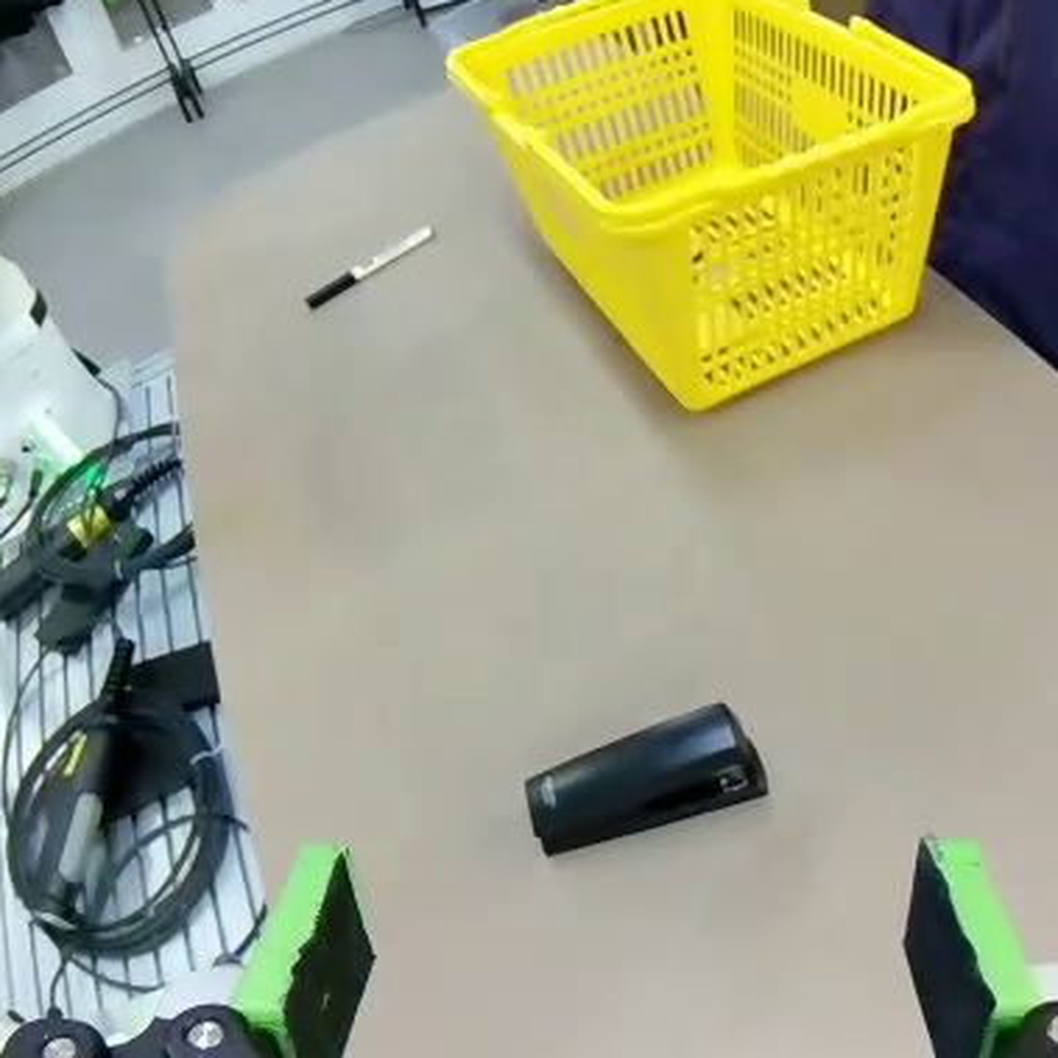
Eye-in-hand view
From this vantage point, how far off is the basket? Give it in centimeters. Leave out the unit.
85.3
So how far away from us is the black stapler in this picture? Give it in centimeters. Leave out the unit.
47.4
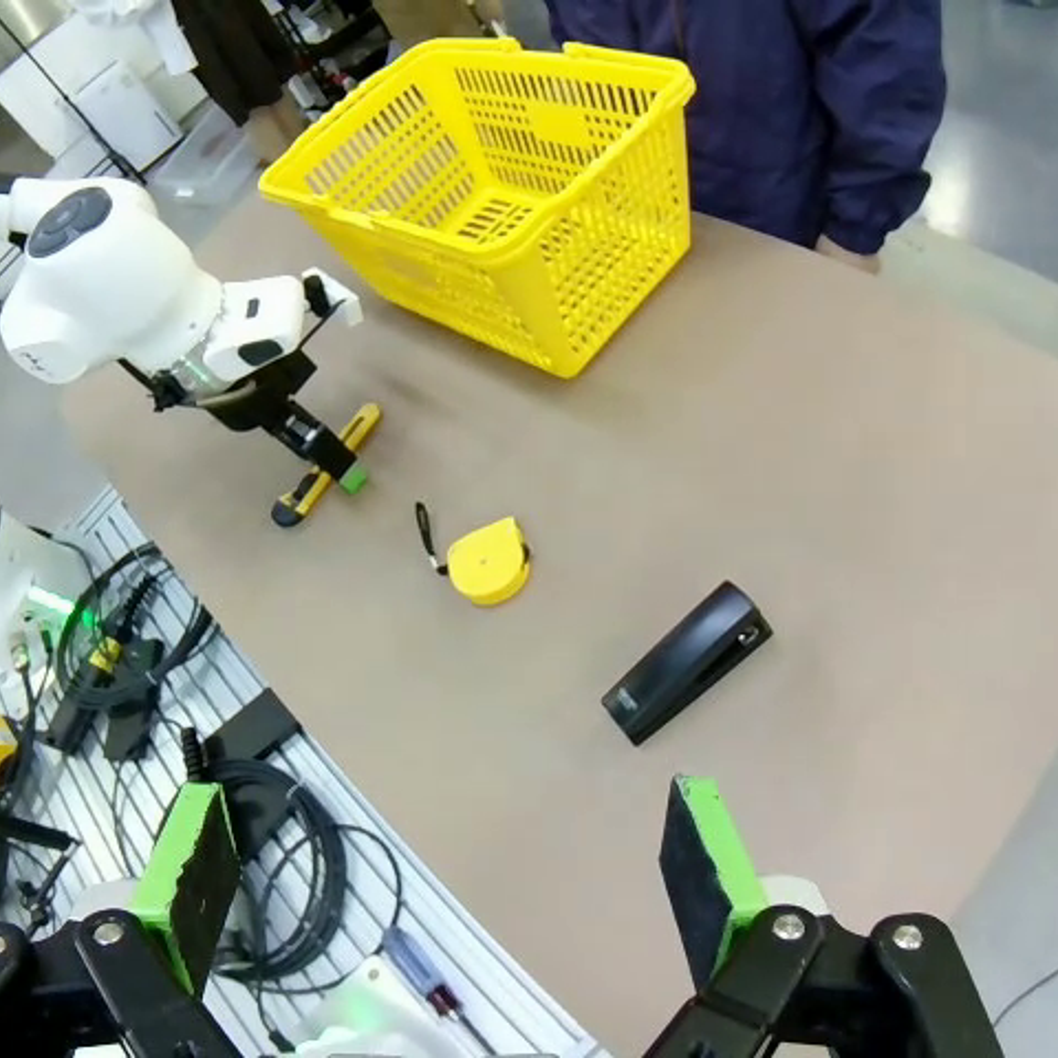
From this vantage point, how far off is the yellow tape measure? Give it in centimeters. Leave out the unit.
59.1
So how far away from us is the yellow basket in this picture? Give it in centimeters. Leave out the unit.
81.4
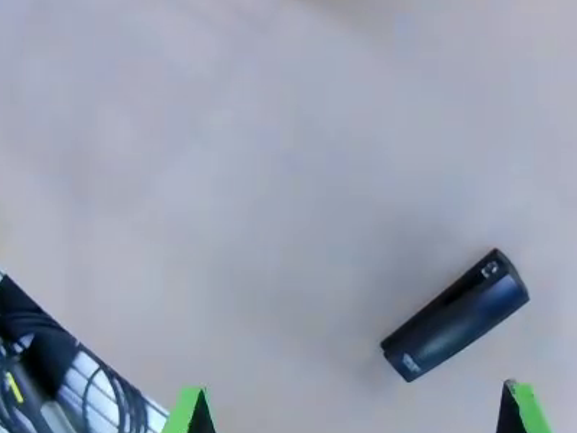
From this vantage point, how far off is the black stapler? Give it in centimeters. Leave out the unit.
35.6
